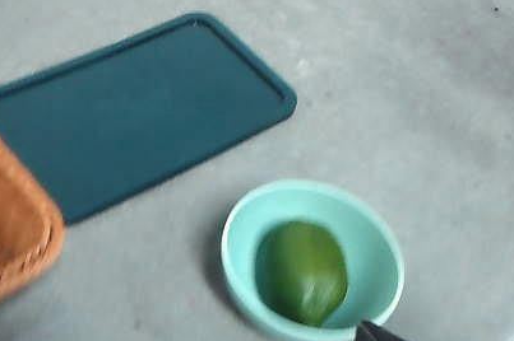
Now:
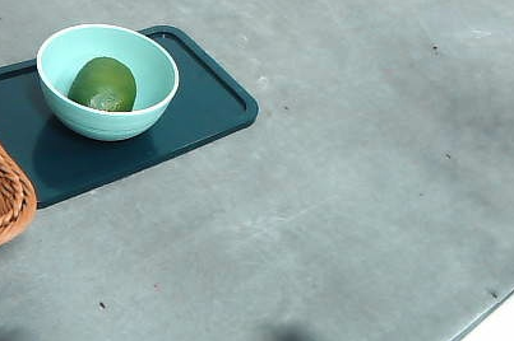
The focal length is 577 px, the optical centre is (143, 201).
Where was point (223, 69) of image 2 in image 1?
[260, 55]
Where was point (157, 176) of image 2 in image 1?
[191, 182]
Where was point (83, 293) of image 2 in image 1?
[118, 314]
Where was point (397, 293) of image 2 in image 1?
[448, 298]
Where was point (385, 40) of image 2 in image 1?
[439, 4]
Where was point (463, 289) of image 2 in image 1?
out of view
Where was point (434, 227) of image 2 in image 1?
[490, 220]
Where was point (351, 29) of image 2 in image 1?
out of view
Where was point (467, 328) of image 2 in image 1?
out of view
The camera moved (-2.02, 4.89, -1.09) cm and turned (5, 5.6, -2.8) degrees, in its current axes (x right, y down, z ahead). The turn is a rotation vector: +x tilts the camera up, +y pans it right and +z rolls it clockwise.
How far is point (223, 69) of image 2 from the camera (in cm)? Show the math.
Match in image 1: (260, 55)
Lens distortion: small
Corrected for the turn = (260, 55) rotated by (-5, -5.6, 2.8) degrees = (206, 114)
Shift in y = 114 - 69 = 45 px
Pixels from centre = 114 - 201 = -87 px
Depth = (focal length * move down - pixels from centre * move ahead) / shift = (577 * 4.89 - (-87) * (-1.09)) / 45 = (2821.53 - 94.83) / 45 = 2726.7 / 45 = 60.6 cm
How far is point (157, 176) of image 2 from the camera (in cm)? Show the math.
Match in image 1: (191, 182)
Lens distortion: small
Corrected for the turn = (191, 182) rotated by (-5, -5.6, 2.8) degrees = (134, 233)
Shift in y = 233 - 176 = 57 px
Pixels from centre = 233 - 201 = 32 px
Depth = (focal length * move down - pixels from centre * move ahead) / shift = (577 * 4.89 - 32 * (-1.09)) / 57 = (2821.53 - (-34.88)) / 57 = 2856.41 / 57 = 50.1 cm
